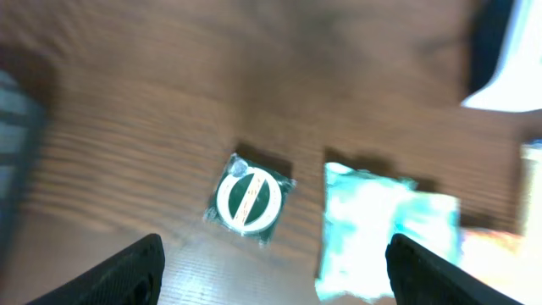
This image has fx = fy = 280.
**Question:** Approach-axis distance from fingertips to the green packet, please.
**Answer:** 13.3 cm

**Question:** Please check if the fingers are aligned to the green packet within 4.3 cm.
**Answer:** No

